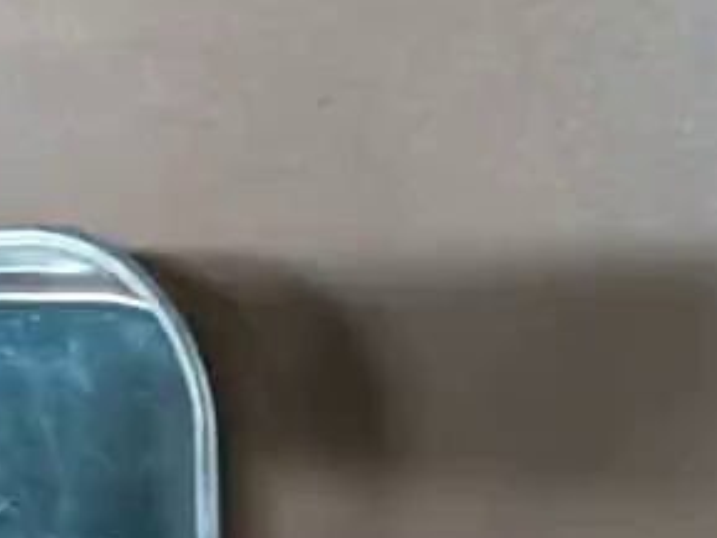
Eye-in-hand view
What depth does the camera see the spot at x=581, y=92 at (cm)? A rough figure will do. Digits only. 13
In this picture, how far from the camera is the spot at x=65, y=239 (cm)? A rough figure will do. Digits only. 15
At what distance from the camera does the spot at x=705, y=159 appear (cm)? A rough figure will do. Digits only. 12
The spot at x=63, y=254 is how far from the camera (cm)? A rough figure will do. Digits only. 15
Quick one: depth of the spot at x=150, y=526 (cm)? A rough figure will do. Digits only. 15
